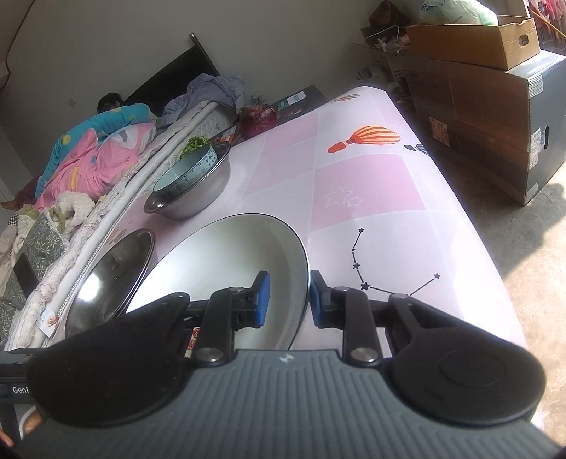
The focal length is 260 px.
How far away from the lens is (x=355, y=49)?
4.879ft

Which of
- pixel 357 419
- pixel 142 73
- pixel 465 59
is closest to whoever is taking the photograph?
pixel 357 419

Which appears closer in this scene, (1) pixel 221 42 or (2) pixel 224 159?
(2) pixel 224 159

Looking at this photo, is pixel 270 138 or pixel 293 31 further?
pixel 293 31

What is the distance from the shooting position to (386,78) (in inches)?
52.51

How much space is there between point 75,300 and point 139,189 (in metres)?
0.61

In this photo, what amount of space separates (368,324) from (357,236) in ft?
0.42

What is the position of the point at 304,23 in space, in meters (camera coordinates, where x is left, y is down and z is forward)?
(-0.113, -1.274, 1.418)

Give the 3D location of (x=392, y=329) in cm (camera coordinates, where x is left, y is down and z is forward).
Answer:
(-3.5, 3.8, 7.8)

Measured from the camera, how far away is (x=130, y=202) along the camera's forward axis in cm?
78.3

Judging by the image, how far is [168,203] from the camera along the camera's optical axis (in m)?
0.33

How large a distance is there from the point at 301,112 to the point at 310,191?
464 mm

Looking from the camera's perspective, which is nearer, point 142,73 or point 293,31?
point 293,31

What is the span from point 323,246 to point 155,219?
362 millimetres

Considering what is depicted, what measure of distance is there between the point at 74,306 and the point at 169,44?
77.46 inches

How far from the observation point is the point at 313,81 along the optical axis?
5.511 ft

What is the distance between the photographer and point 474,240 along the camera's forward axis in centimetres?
15.8

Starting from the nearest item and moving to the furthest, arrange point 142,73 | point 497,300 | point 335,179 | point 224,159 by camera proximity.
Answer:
point 497,300 < point 335,179 < point 224,159 < point 142,73

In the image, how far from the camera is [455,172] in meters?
0.83

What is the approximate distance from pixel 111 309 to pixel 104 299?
4.5cm

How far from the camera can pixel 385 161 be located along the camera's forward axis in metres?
0.25

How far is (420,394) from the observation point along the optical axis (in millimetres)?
39

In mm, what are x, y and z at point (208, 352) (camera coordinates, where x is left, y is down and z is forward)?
(19, 33, 57)
